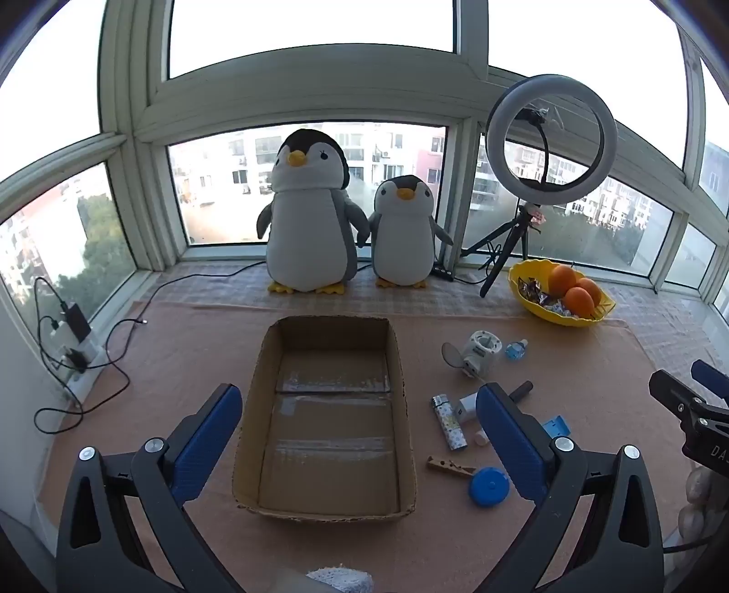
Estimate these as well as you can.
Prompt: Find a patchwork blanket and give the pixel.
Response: patchwork blanket not found

Prompt: So how far is the spot at pixel [434, 491] from the spot at pixel [166, 380] (millimetres)? No need to be exact. Spell it out.
Response: four hundred eleven millimetres

Prompt: Any empty cardboard box in view?
Response: yes

Prompt: Need depth of the spot at pixel [508, 319] from the camera. I need it in millimetres. No need to be exact. Spell it out.
Response: four hundred eighty-two millimetres

